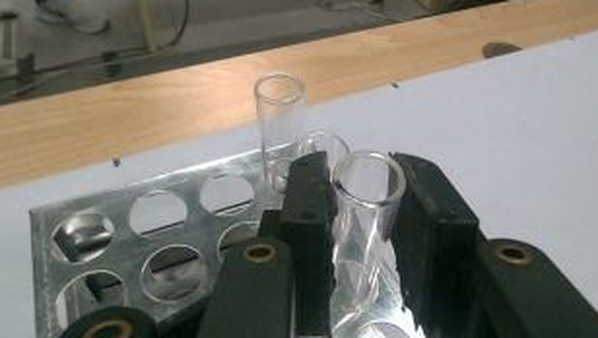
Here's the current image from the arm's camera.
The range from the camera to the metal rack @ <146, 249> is 0.133m.
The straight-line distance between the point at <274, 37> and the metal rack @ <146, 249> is 1.580m.
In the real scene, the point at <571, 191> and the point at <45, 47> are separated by 1.695m, point to point.
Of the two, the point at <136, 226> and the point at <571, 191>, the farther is the point at <571, 191>.
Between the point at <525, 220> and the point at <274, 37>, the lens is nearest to the point at <525, 220>.
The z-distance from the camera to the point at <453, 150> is 0.276m.
